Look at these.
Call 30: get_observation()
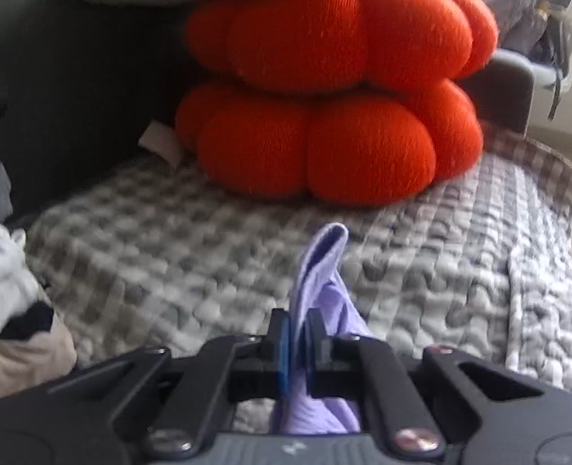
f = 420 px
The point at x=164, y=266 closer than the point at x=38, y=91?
Yep
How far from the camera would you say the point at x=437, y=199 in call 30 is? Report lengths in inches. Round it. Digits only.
16
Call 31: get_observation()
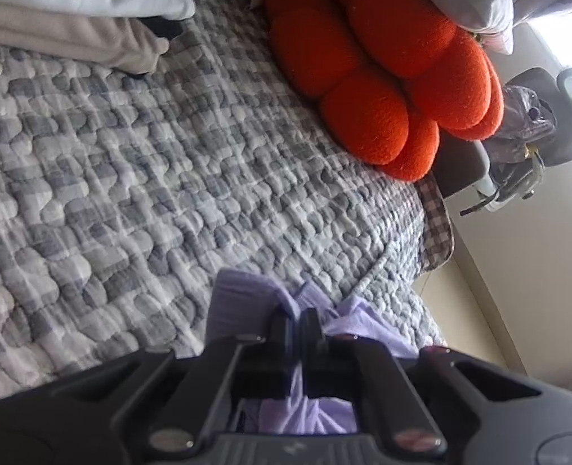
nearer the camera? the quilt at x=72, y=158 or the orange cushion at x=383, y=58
quilt
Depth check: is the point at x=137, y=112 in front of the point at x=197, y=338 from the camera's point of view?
Nope
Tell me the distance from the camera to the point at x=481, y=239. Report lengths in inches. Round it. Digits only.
86
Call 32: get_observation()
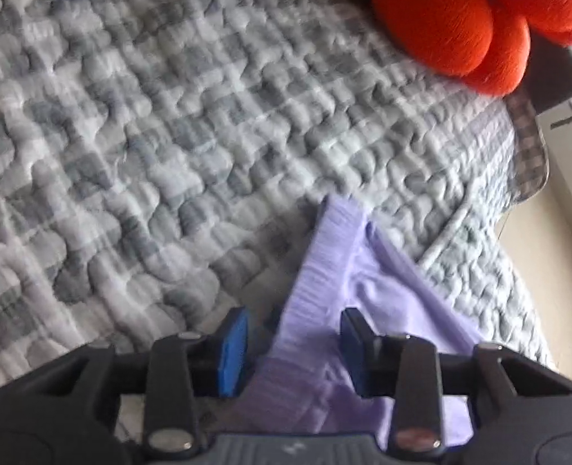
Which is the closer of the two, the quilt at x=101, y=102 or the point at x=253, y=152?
quilt at x=101, y=102
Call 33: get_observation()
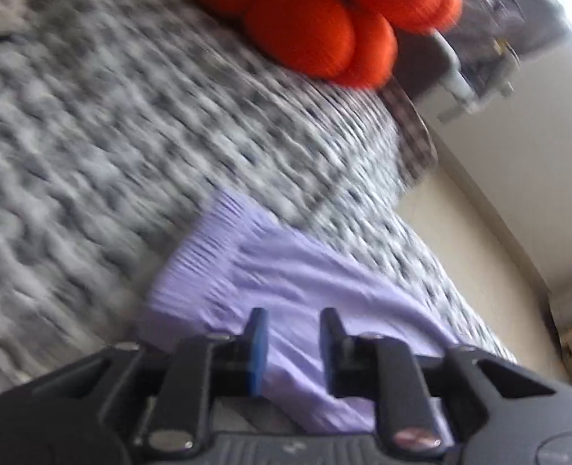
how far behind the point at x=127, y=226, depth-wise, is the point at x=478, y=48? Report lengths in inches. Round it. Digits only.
43
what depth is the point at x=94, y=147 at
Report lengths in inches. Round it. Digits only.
9
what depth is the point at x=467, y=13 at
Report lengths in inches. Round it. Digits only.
50
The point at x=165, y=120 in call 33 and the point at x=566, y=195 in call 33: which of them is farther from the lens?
point at x=566, y=195 in call 33
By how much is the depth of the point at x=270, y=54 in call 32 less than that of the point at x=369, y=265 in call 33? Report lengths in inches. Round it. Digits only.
3
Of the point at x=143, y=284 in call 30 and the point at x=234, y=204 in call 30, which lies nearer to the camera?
point at x=143, y=284 in call 30
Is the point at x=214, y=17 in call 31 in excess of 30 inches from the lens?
Nope
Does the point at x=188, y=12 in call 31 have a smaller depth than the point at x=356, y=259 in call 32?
Nope
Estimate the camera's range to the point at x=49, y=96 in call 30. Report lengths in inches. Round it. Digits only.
16
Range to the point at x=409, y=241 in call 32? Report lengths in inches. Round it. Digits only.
10
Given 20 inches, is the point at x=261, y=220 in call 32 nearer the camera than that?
Yep
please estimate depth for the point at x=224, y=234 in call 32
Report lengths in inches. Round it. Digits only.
8
